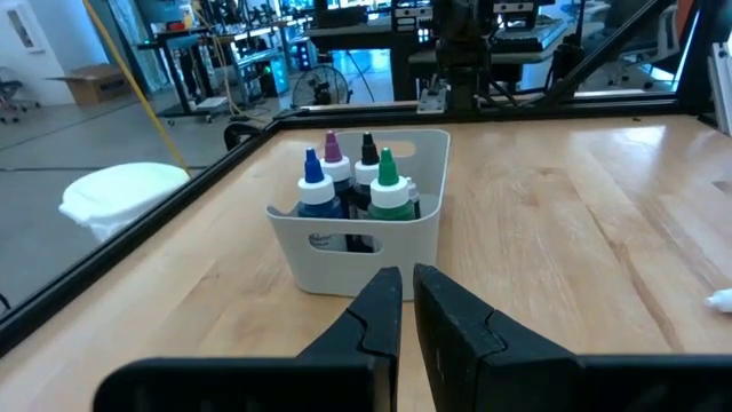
the blue-capped bottle seen at (311, 189) L/R = left
distance from camera to the blue-capped bottle seen at (311, 189) (mm) = 276
